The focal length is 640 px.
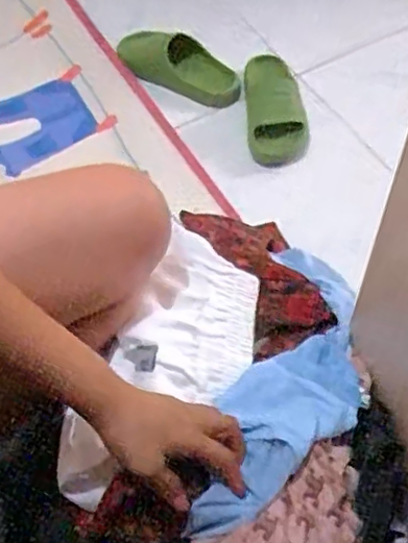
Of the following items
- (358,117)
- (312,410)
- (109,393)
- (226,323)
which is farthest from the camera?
(358,117)

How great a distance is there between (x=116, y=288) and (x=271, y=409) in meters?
0.195

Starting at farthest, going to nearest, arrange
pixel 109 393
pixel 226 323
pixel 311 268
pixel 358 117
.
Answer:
pixel 358 117 → pixel 311 268 → pixel 226 323 → pixel 109 393

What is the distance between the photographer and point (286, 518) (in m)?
0.517

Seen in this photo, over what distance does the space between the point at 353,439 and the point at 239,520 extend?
14.4 cm

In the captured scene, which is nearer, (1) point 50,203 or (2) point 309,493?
(2) point 309,493

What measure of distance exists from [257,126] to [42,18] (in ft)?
1.626

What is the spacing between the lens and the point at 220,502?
0.545 metres

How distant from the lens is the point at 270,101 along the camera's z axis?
1.153m

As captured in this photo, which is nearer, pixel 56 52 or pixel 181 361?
pixel 181 361

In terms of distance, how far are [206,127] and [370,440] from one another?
2.528 ft

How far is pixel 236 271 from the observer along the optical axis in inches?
27.49

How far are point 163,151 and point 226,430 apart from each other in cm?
68.2

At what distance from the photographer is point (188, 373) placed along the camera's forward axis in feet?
2.023

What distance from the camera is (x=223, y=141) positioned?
1.219 m

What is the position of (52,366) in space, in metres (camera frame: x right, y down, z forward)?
(-0.116, 0.073, 0.487)

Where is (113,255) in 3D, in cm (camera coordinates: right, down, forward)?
(-9.0, -1.5, 63.6)

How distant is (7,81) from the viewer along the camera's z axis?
4.206 ft

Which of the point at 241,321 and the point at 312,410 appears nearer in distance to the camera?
the point at 312,410

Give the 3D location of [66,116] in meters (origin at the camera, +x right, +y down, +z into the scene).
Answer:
(-0.250, -0.280, 1.193)

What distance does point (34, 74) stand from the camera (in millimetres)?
1277

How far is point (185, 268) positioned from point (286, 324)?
0.127m

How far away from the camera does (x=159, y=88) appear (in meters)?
1.226
